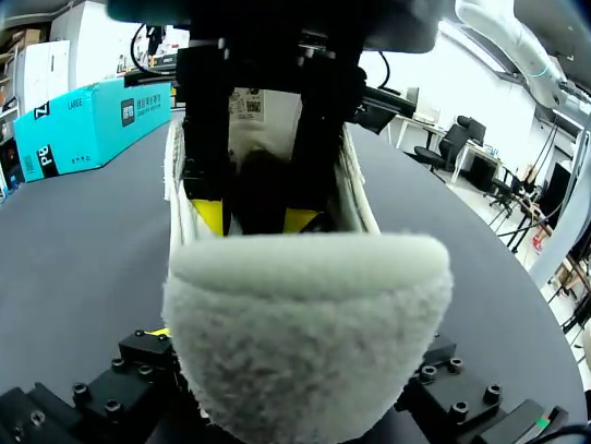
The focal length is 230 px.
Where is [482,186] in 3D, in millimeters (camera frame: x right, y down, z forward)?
(3588, -750, 3304)

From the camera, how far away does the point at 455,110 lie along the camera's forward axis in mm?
2981

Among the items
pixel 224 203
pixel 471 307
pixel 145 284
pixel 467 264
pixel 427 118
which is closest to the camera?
pixel 224 203

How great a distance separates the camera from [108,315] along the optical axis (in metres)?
0.11

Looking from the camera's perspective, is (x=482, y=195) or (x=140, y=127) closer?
(x=140, y=127)

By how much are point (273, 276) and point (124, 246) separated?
0.19 meters

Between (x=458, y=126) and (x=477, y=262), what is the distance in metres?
3.23

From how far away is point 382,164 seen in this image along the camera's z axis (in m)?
0.45

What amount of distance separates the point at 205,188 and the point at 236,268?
7.8 cm

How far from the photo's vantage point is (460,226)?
287mm

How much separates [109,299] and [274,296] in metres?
0.16

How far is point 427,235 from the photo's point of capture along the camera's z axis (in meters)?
0.25

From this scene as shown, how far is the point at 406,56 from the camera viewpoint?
8.101 feet

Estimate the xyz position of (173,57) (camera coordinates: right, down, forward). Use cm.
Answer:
(-136.6, -193.1, 186.9)

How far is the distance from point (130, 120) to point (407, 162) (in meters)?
0.64

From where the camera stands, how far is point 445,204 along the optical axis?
0.34 meters

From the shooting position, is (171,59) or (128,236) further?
(171,59)

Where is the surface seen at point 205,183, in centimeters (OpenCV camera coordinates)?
(-4.5, -2.0, 10.9)

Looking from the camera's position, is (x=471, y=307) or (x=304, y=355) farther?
(x=471, y=307)

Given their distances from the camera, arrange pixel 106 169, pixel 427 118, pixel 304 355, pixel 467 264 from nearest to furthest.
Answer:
pixel 304 355 → pixel 467 264 → pixel 106 169 → pixel 427 118

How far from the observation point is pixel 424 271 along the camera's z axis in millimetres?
47

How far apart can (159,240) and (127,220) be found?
0.06 m

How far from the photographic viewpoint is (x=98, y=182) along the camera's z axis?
25.0 cm
